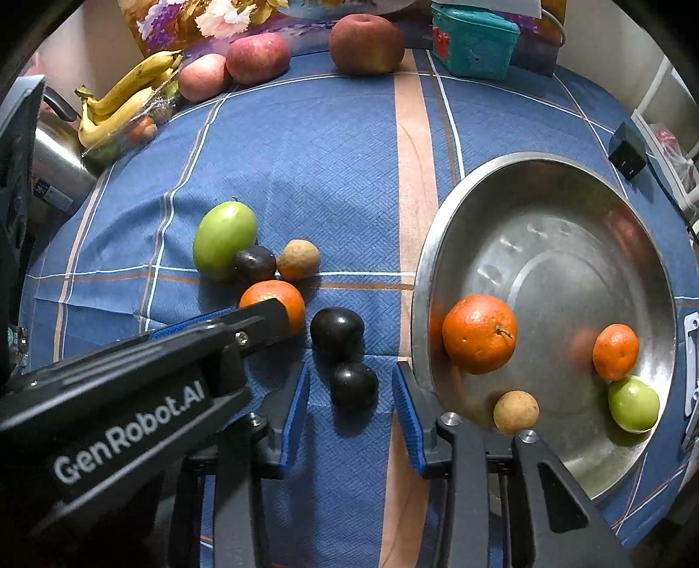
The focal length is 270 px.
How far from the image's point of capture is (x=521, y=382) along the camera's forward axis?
13.2 centimetres

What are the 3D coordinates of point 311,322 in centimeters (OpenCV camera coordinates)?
(-2.0, 1.2, 14.3)

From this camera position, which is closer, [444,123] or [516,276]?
[516,276]

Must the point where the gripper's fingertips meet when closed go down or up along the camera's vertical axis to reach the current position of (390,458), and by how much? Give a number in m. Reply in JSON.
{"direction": "down", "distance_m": 0.053}

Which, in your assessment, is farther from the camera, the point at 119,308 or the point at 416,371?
the point at 119,308

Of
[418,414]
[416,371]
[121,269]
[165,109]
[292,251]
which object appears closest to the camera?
[418,414]

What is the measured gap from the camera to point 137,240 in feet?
0.643

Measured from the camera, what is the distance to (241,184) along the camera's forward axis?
0.186 meters

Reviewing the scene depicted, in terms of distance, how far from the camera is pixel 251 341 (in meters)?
0.093

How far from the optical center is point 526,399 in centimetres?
11.2

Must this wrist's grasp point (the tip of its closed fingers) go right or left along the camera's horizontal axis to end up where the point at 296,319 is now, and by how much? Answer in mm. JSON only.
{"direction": "left", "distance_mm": 28}

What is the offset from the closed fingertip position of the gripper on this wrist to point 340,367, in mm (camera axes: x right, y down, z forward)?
(-5, -2, 5)

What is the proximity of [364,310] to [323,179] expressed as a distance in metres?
0.096

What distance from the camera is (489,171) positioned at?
128 mm

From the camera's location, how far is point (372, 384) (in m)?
0.132

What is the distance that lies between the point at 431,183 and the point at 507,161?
55 mm

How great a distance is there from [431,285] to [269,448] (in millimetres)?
95

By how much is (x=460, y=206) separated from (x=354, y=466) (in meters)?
0.156

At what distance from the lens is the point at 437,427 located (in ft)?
0.250

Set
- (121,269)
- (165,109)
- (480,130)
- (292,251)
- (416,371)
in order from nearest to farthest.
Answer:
(416,371) < (292,251) < (480,130) < (121,269) < (165,109)

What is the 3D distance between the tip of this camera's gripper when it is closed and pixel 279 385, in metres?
0.049

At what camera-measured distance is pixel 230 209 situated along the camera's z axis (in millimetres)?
147

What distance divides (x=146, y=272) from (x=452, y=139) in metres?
0.275

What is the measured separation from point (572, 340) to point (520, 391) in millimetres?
61

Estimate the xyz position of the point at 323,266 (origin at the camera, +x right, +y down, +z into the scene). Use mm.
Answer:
(-15, -21, 163)

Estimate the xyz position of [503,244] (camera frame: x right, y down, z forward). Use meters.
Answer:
(0.101, -0.036, 0.151)

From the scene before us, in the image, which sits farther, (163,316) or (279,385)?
(163,316)
